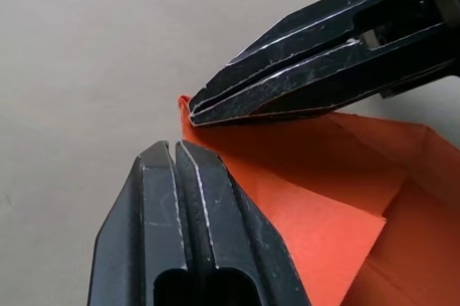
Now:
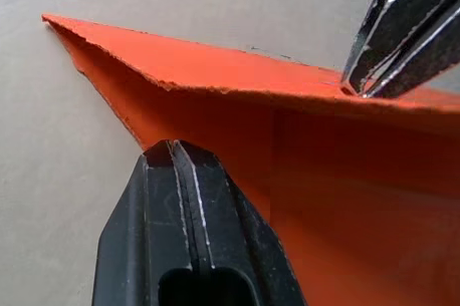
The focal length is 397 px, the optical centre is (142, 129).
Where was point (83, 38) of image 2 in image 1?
hidden
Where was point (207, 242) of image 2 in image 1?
on the gripper
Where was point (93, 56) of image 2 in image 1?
hidden
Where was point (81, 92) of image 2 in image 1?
hidden
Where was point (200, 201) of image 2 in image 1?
on the gripper
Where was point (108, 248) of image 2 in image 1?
on the gripper
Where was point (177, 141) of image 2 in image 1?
on the gripper
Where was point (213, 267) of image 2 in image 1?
on the gripper
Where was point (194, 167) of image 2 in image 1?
on the gripper
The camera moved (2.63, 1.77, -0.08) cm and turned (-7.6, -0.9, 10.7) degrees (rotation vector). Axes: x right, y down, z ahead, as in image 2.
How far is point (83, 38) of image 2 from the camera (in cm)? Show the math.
In image 1: hidden, so can't triangulate
Depth ≈ 11.7 cm
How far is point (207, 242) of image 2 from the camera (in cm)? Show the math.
In image 1: it moves with the camera, so can't triangulate
Depth ≈ 5.9 cm
